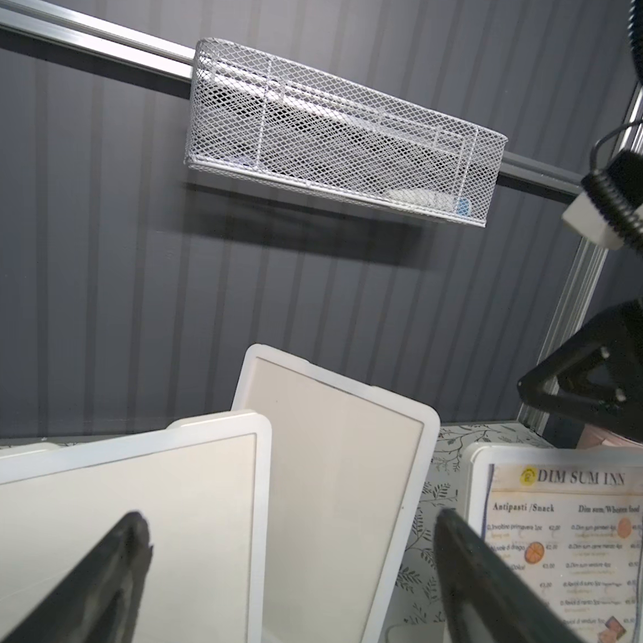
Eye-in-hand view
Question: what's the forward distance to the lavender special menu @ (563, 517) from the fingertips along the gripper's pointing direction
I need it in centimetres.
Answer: 10.2 cm

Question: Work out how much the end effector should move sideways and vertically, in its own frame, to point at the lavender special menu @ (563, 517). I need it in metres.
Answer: right by 0.184 m / down by 0.136 m

